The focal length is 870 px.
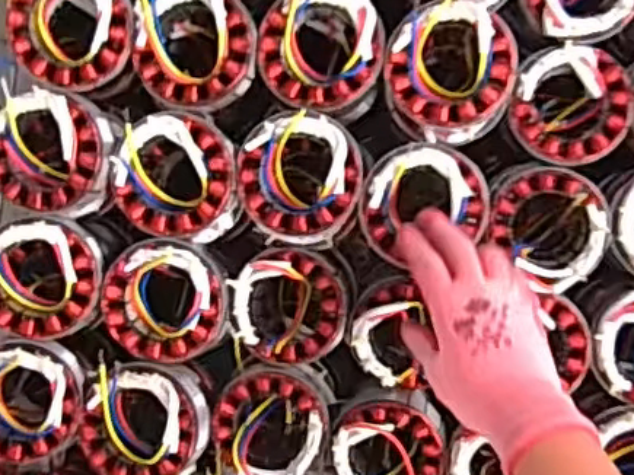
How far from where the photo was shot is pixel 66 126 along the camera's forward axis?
0.586m

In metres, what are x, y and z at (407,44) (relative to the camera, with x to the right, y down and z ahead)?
(0.061, -0.131, 0.592)

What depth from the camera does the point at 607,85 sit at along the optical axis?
637 mm

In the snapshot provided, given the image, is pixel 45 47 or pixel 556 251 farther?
pixel 556 251

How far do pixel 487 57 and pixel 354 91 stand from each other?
91mm

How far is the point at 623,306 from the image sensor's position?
0.630 meters

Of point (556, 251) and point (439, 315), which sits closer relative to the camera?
point (439, 315)

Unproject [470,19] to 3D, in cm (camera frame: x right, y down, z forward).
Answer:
(10.1, -14.3, 57.4)

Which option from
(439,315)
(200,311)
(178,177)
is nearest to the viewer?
(439,315)

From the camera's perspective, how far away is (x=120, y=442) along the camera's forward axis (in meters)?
0.607

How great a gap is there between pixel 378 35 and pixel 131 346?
276mm

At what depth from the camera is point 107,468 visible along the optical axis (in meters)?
0.616

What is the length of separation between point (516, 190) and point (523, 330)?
0.494 feet

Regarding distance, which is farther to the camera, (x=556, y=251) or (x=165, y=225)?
(x=556, y=251)

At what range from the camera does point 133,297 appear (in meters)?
0.626

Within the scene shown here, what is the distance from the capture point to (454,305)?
0.536 meters

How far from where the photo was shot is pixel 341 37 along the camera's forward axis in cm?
64.0

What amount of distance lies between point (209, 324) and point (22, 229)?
0.143m

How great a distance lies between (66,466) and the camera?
67.2 centimetres

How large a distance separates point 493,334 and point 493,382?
0.031 meters

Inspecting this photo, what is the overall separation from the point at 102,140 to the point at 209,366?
0.201 meters

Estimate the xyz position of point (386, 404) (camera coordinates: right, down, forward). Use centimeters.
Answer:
(5.2, 12.3, 64.5)

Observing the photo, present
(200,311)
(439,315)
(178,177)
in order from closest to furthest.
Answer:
1. (439,315)
2. (200,311)
3. (178,177)
